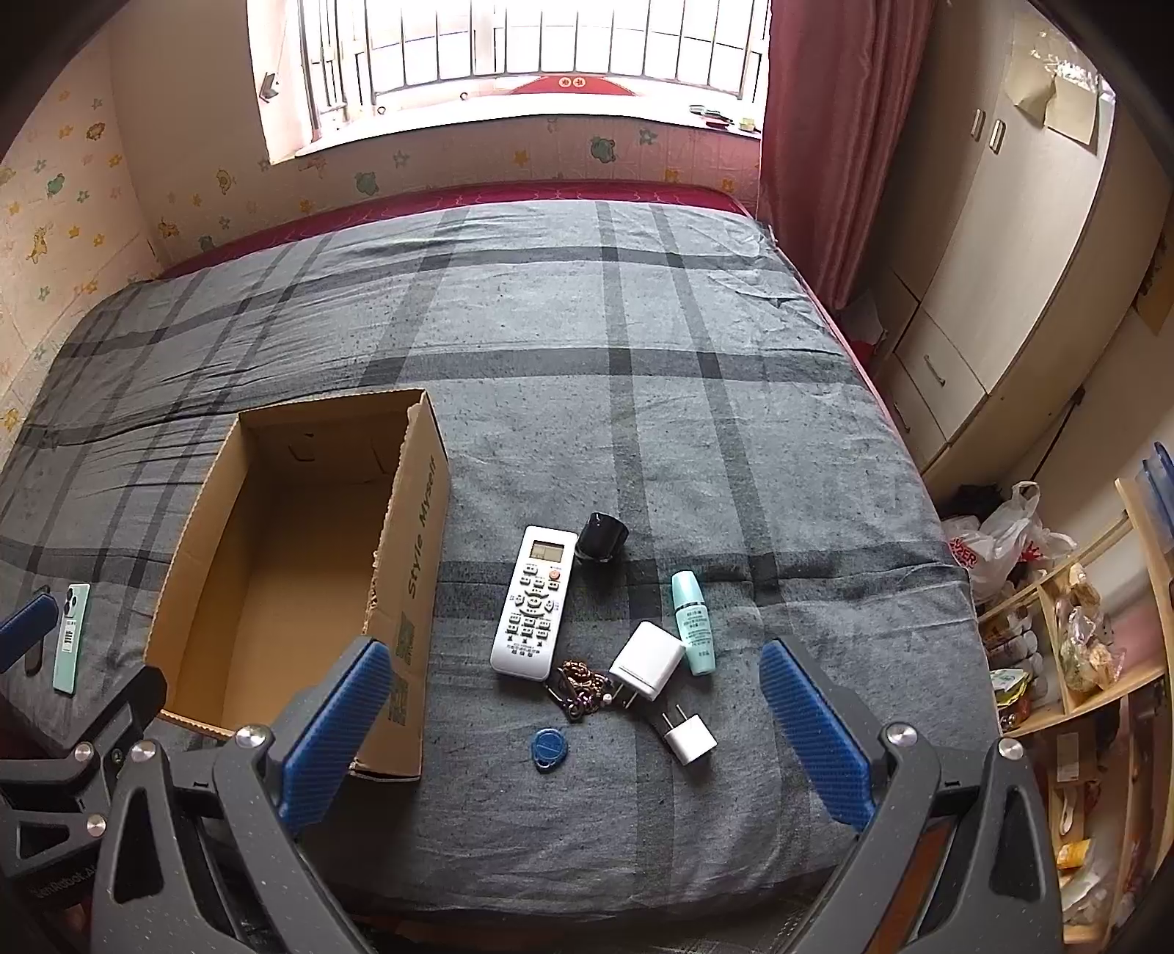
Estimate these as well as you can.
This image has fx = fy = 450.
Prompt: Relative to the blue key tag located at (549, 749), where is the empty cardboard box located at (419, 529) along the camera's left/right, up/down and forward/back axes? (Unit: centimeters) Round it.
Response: left by 10 cm; up by 16 cm; forward by 4 cm

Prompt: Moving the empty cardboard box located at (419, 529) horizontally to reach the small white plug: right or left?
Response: right

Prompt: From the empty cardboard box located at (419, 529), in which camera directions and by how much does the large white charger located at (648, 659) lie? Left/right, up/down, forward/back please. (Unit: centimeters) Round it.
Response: right by 18 cm; down by 10 cm; back by 1 cm

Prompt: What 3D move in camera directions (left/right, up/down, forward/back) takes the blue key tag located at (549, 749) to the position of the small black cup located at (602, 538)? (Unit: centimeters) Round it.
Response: right by 4 cm; up by 15 cm; forward by 7 cm

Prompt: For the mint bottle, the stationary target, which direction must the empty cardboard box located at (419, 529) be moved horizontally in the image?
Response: right

